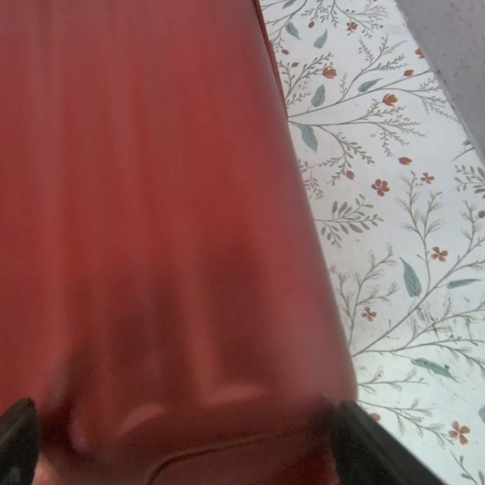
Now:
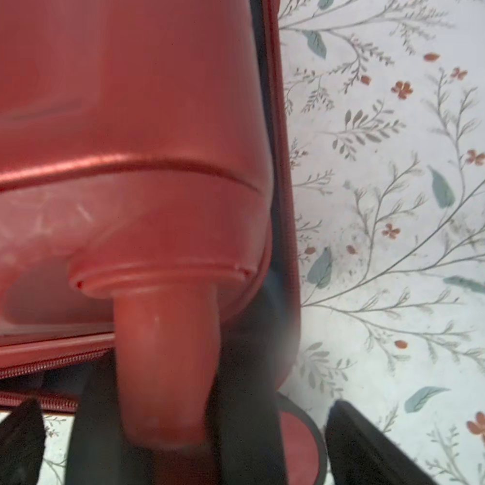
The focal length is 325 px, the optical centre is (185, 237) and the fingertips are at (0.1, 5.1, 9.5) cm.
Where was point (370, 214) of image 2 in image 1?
[352, 297]
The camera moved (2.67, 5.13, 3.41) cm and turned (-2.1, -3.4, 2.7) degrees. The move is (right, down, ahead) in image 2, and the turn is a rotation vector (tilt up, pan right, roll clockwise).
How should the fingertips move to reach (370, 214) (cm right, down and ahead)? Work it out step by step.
In image 1: (352, 297)
Lens distortion: small, but non-square pixels can throw off triangulation
Depth by eye: about 26.5 cm
Right of the camera: about 15.1 cm
Down from the camera: about -1.7 cm
From the fingertips = (right, down, depth) - fingertips = (15.1, -1.7, 26.5) - (0.1, 5.1, 9.5) = (15.0, -6.8, 17.0) cm
Is that point where the fingertips would close? no
